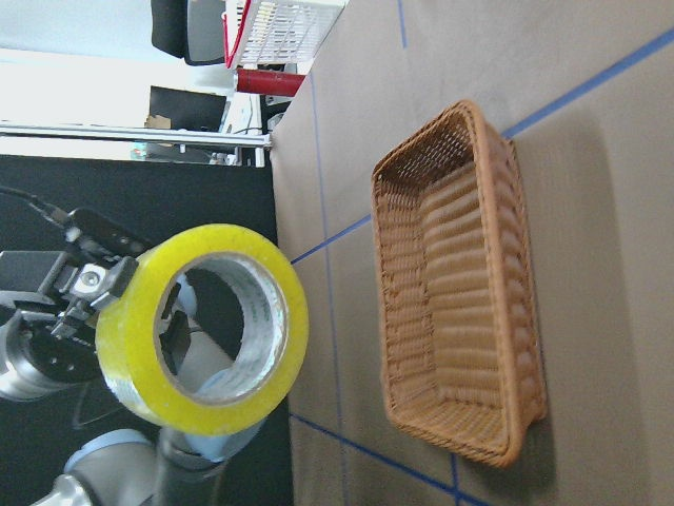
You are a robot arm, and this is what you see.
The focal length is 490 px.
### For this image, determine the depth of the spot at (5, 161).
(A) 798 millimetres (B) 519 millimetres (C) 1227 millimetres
C

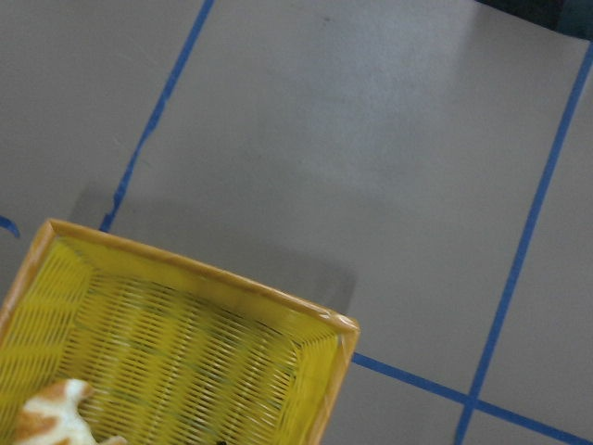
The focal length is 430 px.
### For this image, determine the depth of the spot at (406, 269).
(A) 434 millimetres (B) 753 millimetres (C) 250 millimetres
A

